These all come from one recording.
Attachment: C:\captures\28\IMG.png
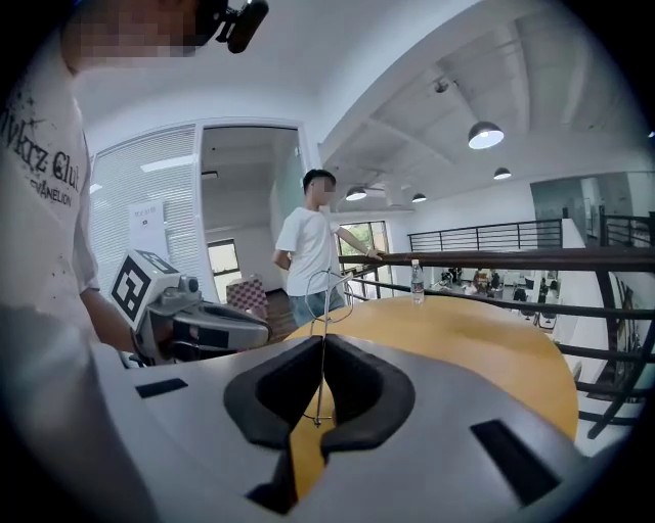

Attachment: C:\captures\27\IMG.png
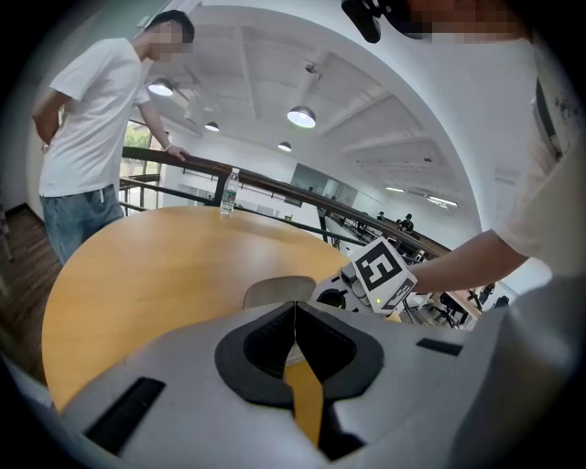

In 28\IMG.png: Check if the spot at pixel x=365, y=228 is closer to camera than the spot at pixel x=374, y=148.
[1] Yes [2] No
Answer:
2
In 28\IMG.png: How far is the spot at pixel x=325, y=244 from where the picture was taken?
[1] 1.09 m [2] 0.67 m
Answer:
1
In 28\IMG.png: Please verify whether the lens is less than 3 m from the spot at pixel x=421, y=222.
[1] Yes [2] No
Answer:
2
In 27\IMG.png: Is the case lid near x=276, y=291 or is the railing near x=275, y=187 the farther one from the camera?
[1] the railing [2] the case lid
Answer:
1
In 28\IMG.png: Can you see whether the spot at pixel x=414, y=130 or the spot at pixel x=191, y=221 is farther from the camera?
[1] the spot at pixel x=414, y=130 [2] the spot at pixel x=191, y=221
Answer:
1
